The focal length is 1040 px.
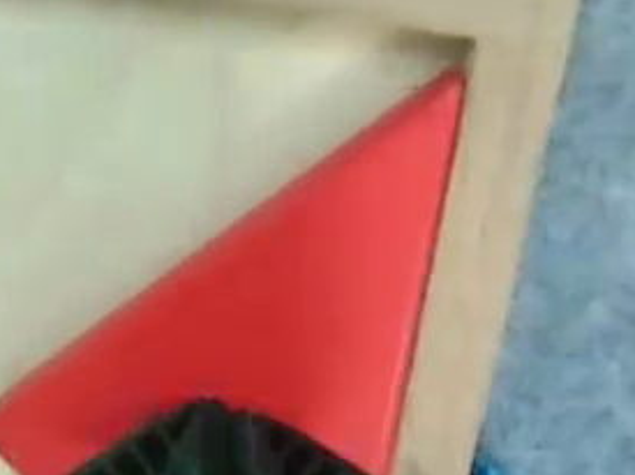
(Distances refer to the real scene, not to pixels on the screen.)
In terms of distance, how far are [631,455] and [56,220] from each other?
3.05 inches

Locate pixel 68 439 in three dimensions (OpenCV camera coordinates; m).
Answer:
(-0.030, 0.024, 0.124)

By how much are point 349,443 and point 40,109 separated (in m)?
0.053

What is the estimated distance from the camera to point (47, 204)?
121 millimetres

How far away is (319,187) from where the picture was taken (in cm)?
11.3

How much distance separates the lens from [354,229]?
114 millimetres

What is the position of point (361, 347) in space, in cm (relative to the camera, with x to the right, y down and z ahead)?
(0.5, 1.3, 11.9)

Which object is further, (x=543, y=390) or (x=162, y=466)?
(x=543, y=390)

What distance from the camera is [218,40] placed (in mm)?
114

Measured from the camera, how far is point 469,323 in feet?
0.389

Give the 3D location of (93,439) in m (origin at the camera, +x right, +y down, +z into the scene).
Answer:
(-0.027, 0.024, 0.124)

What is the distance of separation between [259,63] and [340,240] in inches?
0.85

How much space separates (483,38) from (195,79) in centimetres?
3.2

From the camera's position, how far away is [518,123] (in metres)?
0.111

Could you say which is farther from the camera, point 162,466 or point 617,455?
point 617,455

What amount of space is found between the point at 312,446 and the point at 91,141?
43mm

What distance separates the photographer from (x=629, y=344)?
12.8 cm

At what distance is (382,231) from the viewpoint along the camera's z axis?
0.114 m

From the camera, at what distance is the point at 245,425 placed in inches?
4.58
